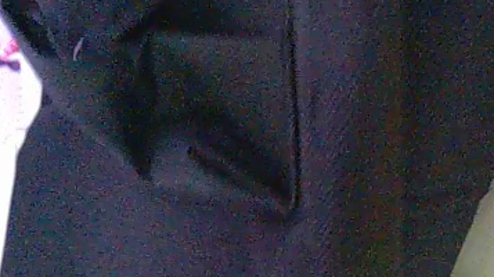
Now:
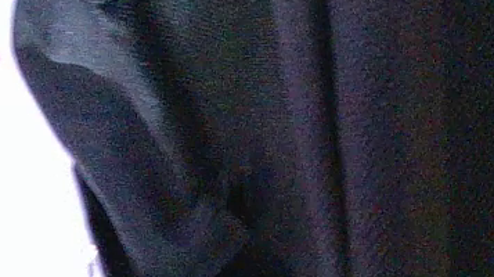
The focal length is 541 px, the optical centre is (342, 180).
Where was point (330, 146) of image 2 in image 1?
moved
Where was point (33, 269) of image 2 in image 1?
out of view
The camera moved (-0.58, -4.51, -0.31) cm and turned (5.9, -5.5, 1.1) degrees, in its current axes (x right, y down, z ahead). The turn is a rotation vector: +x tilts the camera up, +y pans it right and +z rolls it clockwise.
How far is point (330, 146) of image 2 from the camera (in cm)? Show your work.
Match in image 1: it moved, so can't triangulate
Depth by eye ≈ 8.1 cm
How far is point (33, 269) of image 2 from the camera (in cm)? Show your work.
Match in image 1: out of view, so can't triangulate
Depth by eye ≈ 59.8 cm
